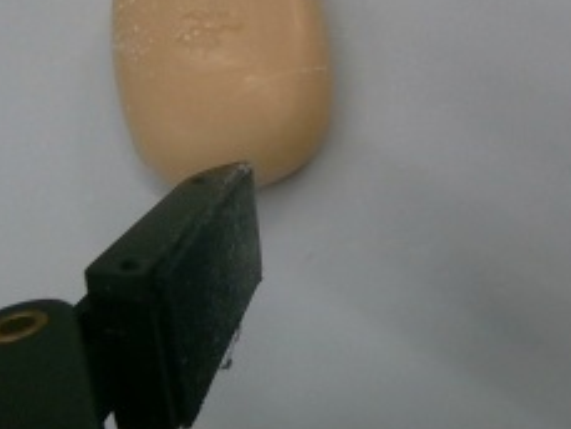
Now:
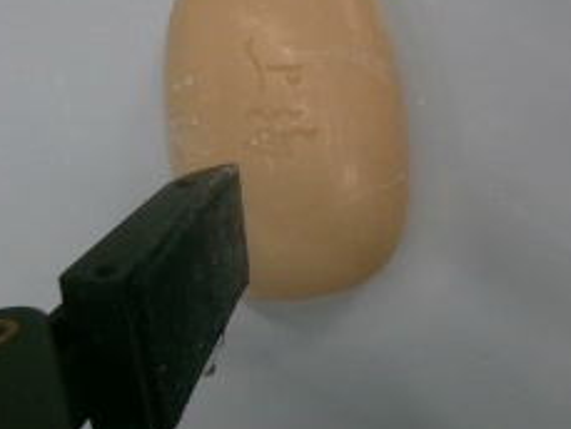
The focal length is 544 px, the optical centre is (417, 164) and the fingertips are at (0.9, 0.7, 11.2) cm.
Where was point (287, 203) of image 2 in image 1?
[214, 83]
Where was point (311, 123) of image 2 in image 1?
[237, 20]
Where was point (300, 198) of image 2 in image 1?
[227, 80]
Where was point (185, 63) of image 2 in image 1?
out of view
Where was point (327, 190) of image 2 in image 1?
[252, 71]
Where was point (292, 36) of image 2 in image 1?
out of view
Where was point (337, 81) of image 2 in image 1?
out of view
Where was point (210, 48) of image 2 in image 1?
out of view
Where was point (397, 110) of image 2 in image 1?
[316, 15]
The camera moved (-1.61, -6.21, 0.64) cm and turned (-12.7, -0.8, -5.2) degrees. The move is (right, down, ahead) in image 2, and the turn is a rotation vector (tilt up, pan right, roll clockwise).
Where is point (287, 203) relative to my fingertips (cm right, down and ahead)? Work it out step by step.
Match in image 1: (214, 83)
Lens distortion: small
Without the rotation = (214, 83) rotated by (12.7, 0.8, 5.2) degrees = (224, -65)
Parallax in y = -65 - 203 = -268 px
Pixels from centre = -65 - 164 = -229 px
Depth = (focal length × move down - pixels from centre × move ahead) / parallax = (544 × (-6.21) - (-229) × 0.64) / (-268) = (-3378.24 - (-146.56)) / (-268) = -3231.68 / (-268) = 12.1 cm
Right of the camera = (x - centre x) × depth / focal length = (287 - 417) × 12.1 / 544 = -2.9 cm
Down from the camera = (y - centre y) × depth / focal length = (203 - 164) × 12.1 / 544 = 0.9 cm
From the fingertips = (right, down, depth) - fingertips = (-2.9, 0.9, 12.1) - (0.9, 0.7, 11.2) = (-3.8, 0.2, 0.9) cm
Between the fingers? maybe
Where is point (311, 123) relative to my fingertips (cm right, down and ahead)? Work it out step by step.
Match in image 1: (237, 20)
Lens distortion: small
Without the rotation = (237, 20) rotated by (12.7, 0.8, 5.2) degrees = (250, -136)
Parallax in y = -136 - 123 = -259 px
Pixels from centre = -136 - 164 = -300 px
Depth = (focal length × move down - pixels from centre × move ahead) / parallax = (544 × (-6.21) - (-300) × 0.64) / (-259) = (-3378.24 - (-192)) / (-259) = -3186.24 / (-259) = 12.3 cm
Right of the camera = (x - centre x) × depth / focal length = (311 - 417) × 12.3 / 544 = -2.4 cm
Down from the camera = (y - centre y) × depth / focal length = (123 - 164) × 12.3 / 544 = -0.9 cm
From the fingertips = (right, down, depth) - fingertips = (-2.4, -0.9, 12.3) - (0.9, 0.7, 11.2) = (-3.3, -1.6, 1.1) cm
Between the fingers? no
